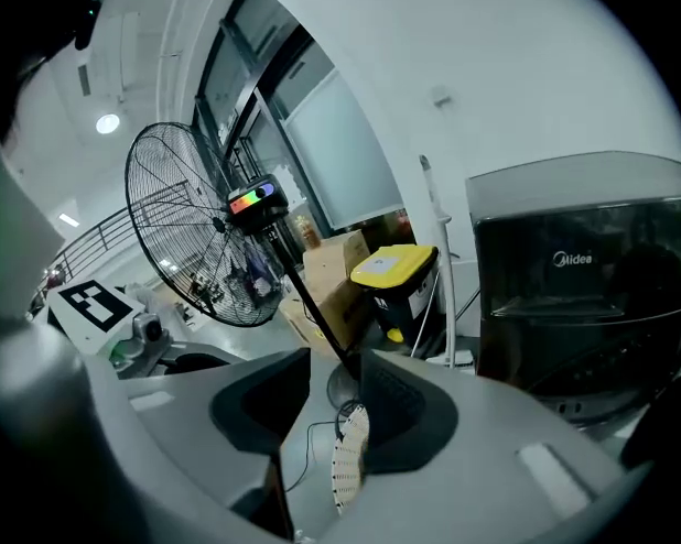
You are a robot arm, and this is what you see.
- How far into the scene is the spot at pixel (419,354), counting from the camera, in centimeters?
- 82.4 cm
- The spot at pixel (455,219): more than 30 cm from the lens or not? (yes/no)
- Yes
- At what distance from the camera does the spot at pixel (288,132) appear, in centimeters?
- 130.5 cm
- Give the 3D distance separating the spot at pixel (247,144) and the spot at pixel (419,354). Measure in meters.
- 2.845 m
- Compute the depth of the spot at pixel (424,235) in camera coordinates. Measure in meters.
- 0.849 m
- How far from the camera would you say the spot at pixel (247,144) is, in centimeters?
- 170.0 cm
